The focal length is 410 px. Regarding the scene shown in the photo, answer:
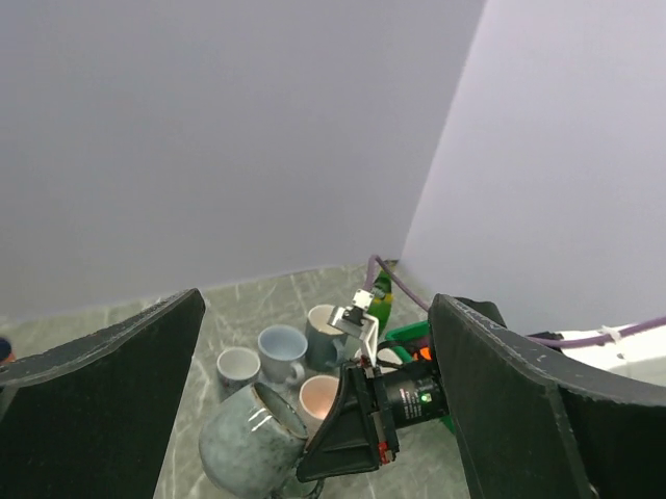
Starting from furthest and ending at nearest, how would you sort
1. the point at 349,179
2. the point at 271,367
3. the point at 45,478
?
the point at 349,179 → the point at 271,367 → the point at 45,478

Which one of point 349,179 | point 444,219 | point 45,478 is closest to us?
point 45,478

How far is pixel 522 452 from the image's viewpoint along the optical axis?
78mm

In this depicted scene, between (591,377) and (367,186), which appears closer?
(591,377)

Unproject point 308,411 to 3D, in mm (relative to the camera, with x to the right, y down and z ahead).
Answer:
(-34, 237, 606)

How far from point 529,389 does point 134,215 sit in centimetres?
81.1

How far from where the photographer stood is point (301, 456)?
40.1 cm

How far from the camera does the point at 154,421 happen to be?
0.366 ft

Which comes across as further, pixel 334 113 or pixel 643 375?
pixel 334 113

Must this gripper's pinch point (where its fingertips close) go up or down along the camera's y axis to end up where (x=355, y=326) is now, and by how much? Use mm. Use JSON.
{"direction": "down", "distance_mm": 60}

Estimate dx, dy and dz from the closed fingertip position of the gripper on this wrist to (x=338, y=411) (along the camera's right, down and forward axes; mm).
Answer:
(13, 138, 248)

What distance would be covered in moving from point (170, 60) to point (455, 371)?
707 mm

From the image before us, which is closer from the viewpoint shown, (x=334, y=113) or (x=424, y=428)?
(x=424, y=428)

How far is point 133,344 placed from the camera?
0.327ft

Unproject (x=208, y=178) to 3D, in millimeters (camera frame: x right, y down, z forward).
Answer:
(-244, -147, 807)

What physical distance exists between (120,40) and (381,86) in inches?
20.56

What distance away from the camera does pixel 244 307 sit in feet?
3.014

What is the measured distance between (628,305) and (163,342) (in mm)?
894

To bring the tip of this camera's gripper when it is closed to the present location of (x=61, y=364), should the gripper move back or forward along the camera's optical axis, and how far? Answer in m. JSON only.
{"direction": "back", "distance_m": 0.069}

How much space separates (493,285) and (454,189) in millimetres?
266

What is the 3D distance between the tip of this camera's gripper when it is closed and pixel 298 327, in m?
0.764

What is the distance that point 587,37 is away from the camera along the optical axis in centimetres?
76.2

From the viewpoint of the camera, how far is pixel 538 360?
3.37 inches

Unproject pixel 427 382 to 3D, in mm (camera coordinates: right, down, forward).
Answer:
(95, 130, 405)

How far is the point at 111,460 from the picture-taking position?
90 millimetres

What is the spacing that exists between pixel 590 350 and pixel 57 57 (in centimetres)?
77.1

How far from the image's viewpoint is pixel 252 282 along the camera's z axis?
39.64 inches
